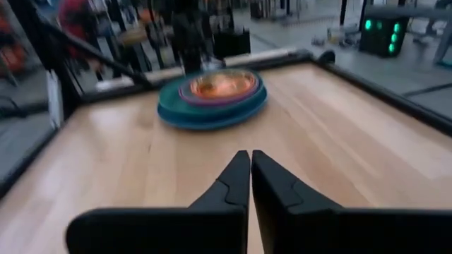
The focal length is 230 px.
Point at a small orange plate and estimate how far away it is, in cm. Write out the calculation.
Position in the image: (223, 84)
Opposite edges: (190, 89), (255, 79)
Span in pixels = sqrt((255 - 190)**2 + (89 - 79)**2) = 66 px
Physical span ~ 15.3 cm
Depth = focal length * physical span / span in pixels = 230 * 15.3 / 66 = 53.3 cm
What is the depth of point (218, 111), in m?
0.446
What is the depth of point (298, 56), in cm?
73.4
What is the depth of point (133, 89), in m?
0.665
